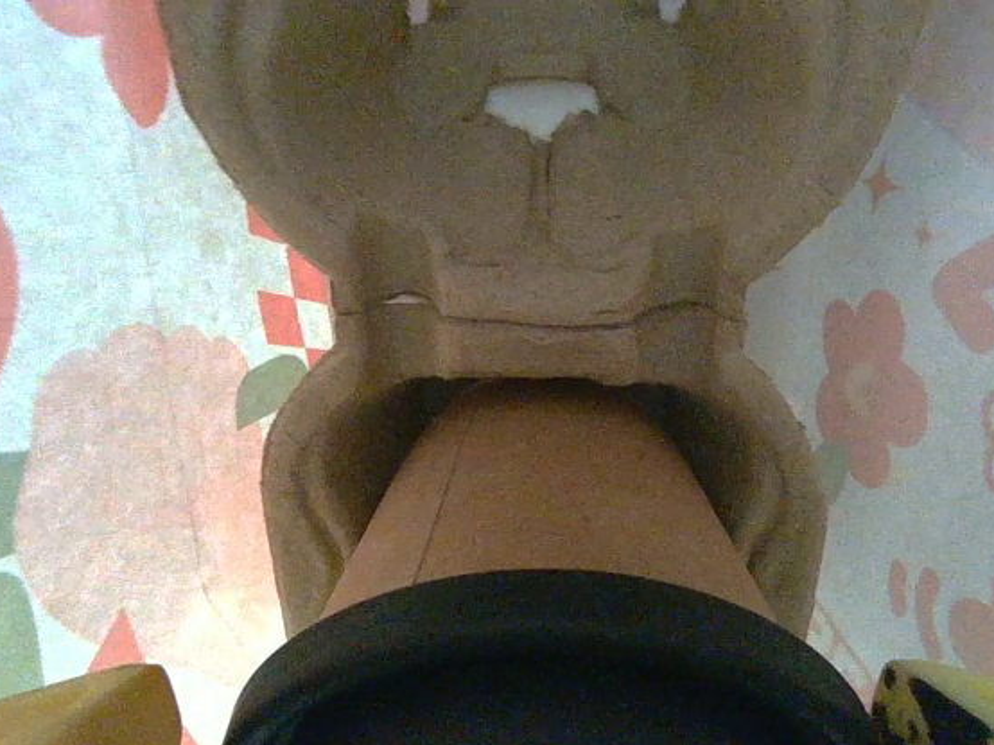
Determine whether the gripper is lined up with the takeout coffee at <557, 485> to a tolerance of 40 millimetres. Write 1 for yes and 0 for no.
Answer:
1
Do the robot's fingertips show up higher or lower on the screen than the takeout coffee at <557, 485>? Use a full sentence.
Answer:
In the shot, the robot's fingertips appear lower than the takeout coffee at <557, 485>.
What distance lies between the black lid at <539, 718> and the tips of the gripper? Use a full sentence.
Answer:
The distance separating the black lid at <539, 718> from the fingertips is 2.1 centimetres.
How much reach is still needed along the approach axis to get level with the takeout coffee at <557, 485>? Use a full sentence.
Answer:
The approach depth from the fingertips to the takeout coffee at <557, 485> is about 2.4 centimetres.
